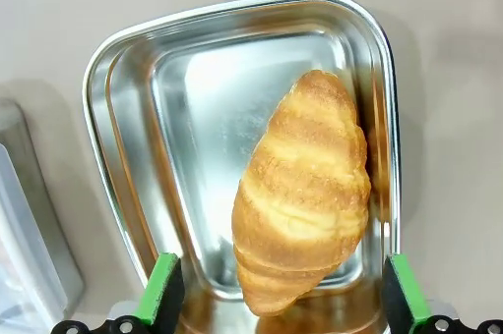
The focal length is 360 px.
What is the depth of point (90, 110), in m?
0.136
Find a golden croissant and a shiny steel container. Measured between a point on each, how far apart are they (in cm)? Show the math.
Golden croissant: pixel (303, 188), depth ≈ 15.4 cm
Shiny steel container: pixel (134, 155), depth ≈ 16.5 cm
Gap in the image plane ≈ 8.3 cm
Depth gap = 16.5 − 15.4 = 1.1 cm
Total distance = √(gap in the image plane² + depth gap²) = √(8.3² + 1.1²) = 8.4 cm
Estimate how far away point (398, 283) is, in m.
0.113
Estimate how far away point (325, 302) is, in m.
0.212
